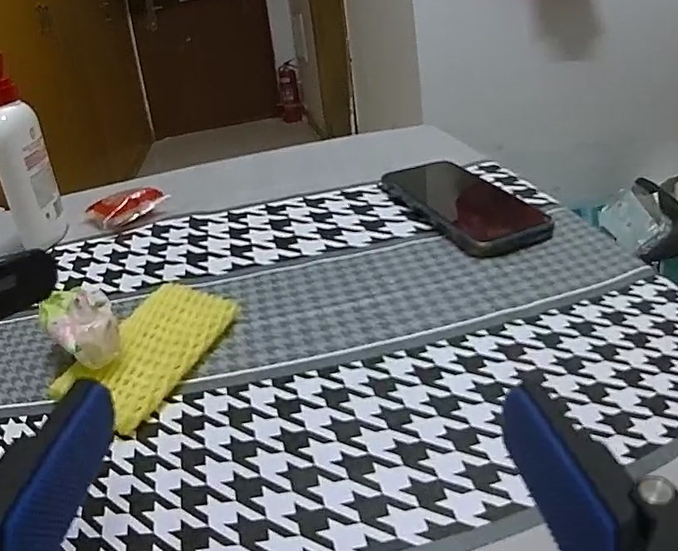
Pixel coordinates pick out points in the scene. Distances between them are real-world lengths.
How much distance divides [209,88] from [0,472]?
4046mm

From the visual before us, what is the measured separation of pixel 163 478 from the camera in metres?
0.22

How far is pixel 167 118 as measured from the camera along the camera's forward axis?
12.306 feet

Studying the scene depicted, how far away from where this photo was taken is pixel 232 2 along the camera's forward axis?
342.4 cm

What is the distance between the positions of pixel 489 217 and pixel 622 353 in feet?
0.53

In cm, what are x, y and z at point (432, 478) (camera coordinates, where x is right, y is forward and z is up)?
(4.1, 20.5, -8.7)

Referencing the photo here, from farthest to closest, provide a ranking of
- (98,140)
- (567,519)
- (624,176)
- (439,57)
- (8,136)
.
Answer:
(98,140) > (624,176) > (439,57) > (8,136) > (567,519)

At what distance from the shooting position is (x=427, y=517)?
0.619ft

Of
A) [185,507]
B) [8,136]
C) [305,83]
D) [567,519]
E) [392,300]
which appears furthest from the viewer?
[305,83]

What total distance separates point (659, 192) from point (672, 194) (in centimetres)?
11.3

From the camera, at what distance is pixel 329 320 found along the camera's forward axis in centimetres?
31.2

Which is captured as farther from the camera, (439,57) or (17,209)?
(439,57)

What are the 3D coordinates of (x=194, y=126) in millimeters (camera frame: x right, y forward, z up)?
(-1148, 3839, 1181)

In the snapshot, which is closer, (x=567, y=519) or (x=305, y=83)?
(x=567, y=519)

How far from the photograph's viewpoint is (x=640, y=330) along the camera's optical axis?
0.864ft

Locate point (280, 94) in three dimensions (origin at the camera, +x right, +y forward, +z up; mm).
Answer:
(-442, 3789, 1401)

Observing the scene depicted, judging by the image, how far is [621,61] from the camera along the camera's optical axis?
4.709ft

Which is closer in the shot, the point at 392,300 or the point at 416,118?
the point at 392,300

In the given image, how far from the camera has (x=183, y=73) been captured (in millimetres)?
3607

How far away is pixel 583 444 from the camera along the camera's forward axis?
3.43 inches

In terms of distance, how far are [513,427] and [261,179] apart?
463 mm

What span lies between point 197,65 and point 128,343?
3.83 meters

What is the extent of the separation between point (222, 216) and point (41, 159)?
197 millimetres
